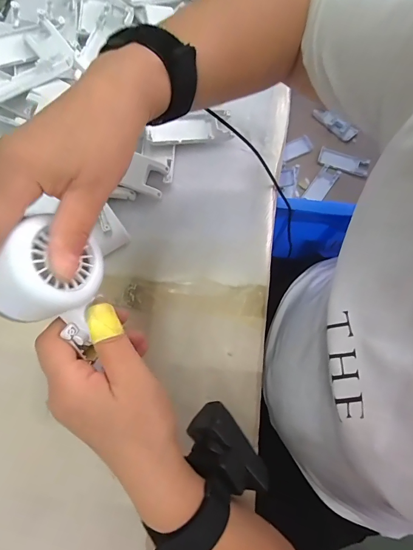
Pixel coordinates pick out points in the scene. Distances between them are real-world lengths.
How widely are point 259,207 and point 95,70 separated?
0.237 m

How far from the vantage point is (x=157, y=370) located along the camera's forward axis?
0.338 metres

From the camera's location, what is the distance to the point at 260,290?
0.367 metres

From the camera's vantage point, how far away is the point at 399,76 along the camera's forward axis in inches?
8.89

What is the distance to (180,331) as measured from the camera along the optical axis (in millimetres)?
353

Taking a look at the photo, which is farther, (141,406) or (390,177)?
(390,177)

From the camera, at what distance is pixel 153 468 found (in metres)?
0.207

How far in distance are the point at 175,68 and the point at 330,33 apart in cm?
11.5

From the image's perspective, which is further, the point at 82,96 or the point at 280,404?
the point at 280,404

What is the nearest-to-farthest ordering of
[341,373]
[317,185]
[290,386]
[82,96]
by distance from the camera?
[82,96]
[341,373]
[290,386]
[317,185]

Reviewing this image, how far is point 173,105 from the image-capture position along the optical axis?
0.758ft

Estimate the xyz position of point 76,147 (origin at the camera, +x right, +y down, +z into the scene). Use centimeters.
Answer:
(-6.9, -6.8, 18.2)

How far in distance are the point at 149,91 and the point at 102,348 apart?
15.9cm

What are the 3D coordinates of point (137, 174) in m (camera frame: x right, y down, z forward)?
(-0.075, -0.110, 0.374)

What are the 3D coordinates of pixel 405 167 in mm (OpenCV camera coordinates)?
(131, -71, 226)

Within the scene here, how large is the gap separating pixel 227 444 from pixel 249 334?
124mm

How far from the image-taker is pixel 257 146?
0.419 metres

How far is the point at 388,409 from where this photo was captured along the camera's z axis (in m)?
0.246

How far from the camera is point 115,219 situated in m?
0.370

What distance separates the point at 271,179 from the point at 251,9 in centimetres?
17.3

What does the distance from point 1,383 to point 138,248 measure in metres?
0.188

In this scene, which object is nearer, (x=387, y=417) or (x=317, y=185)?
(x=387, y=417)

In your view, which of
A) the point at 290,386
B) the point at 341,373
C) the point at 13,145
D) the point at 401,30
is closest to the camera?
the point at 13,145
